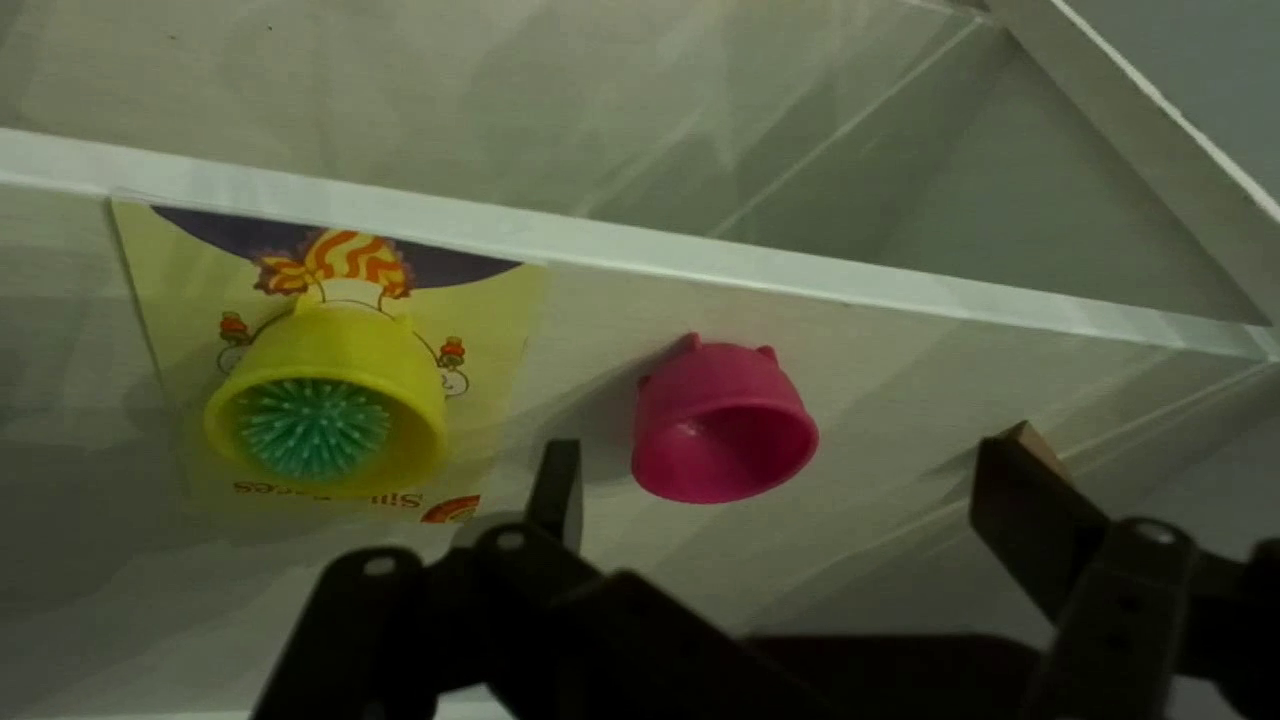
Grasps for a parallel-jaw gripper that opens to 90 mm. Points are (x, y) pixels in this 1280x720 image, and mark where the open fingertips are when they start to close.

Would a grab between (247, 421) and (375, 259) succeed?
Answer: Yes

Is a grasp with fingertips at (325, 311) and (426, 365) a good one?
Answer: No

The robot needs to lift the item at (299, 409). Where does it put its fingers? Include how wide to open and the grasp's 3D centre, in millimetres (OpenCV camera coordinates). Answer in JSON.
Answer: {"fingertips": [[178, 340], [487, 385]], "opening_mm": 81, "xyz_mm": [-85, 0, 208]}

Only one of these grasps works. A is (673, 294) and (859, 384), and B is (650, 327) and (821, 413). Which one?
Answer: B

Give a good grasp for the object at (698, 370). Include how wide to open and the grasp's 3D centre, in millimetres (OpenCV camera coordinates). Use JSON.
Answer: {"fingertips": [[591, 422], [830, 369]], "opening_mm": 81, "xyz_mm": [22, 11, 244]}

